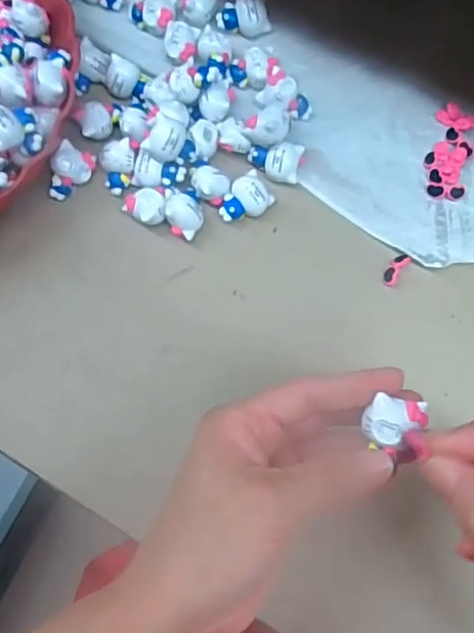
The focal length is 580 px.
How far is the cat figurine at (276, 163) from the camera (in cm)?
37.7
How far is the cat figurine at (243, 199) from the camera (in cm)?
37.2
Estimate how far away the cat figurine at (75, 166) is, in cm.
37.6
